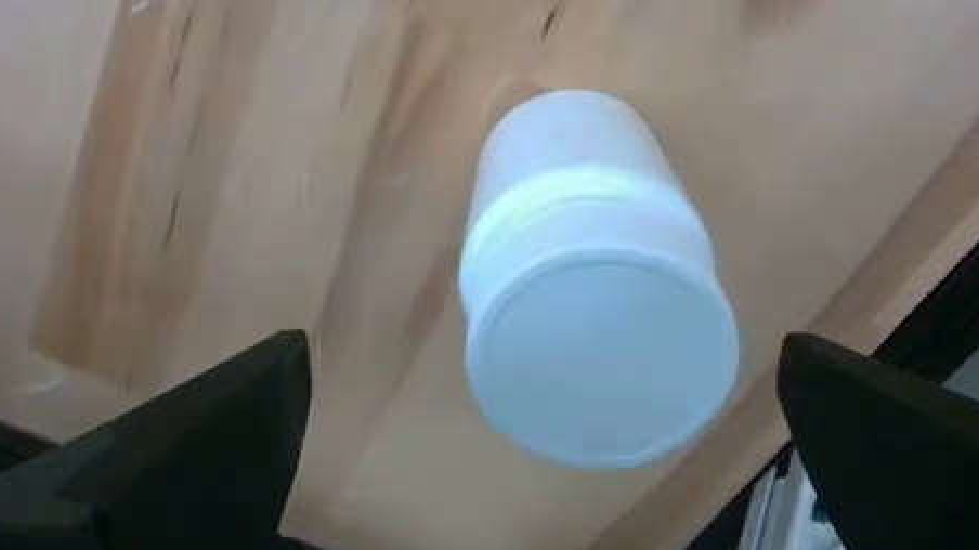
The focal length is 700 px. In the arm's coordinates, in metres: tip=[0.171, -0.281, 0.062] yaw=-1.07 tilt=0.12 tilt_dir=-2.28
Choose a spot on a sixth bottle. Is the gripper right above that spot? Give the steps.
Sixth bottle: at (592, 304)
Spot straight below the gripper: (549, 362)
Offset right in the picture ≈ 0.003 m
Offset up in the picture ≈ 0.019 m
Picture right, in the arm's axes = (cos(yaw), sin(yaw)) = (cos(-1.07), sin(-1.07)) = (0.480, -0.877)
Picture up, in the arm's axes = (-sin(yaw), cos(yaw)) = (0.877, 0.480)
Move = offset right · picture right + offset up · picture up = 0.003 · (0.480, -0.877) + 0.019 · (0.877, 0.480) = (0.018, 0.006) m
Goal = tip + move = (0.171, -0.281) + (0.018, 0.006) = (0.189, -0.275) m
Length of the move = √(0.018² + 0.006²) = 0.019 m
Lined up (within 0.02 m)? 0.019 < 0.02, so yes
